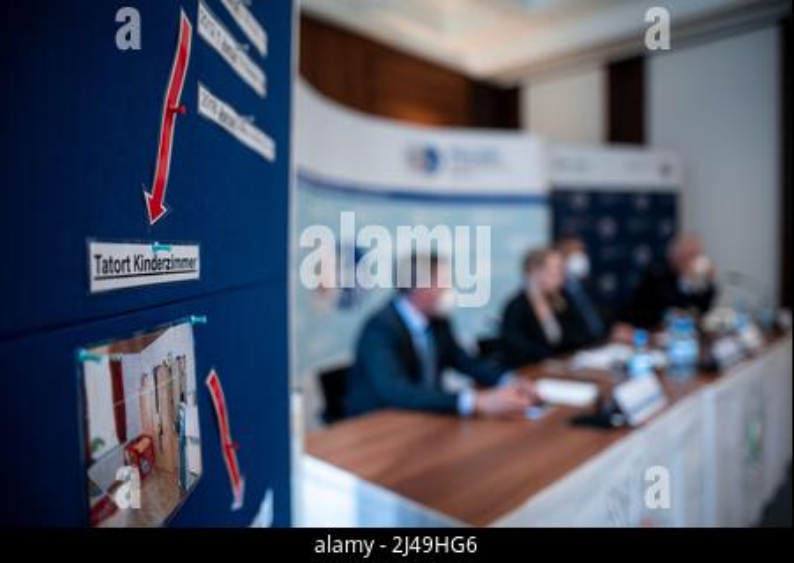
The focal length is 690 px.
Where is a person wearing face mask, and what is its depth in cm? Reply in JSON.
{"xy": [426, 355], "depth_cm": 282.9}
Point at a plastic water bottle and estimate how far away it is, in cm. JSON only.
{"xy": [681, 348], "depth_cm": 317.2}
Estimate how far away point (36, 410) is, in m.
1.018
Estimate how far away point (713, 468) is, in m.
2.603
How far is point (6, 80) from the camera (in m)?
0.982
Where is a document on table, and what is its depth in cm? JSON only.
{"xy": [567, 392], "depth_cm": 258.6}
